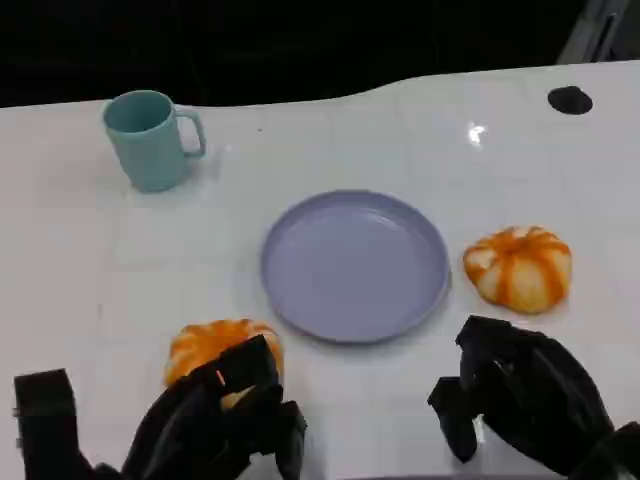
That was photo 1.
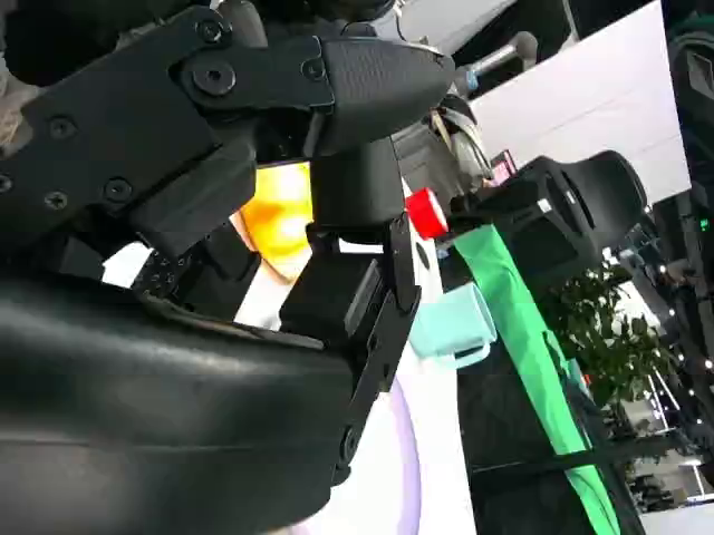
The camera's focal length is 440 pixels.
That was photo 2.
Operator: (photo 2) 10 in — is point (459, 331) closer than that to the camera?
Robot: Nope.
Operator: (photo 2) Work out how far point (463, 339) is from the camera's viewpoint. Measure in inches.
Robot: 19.6 in.
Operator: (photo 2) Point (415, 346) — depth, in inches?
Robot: 20.6 in.
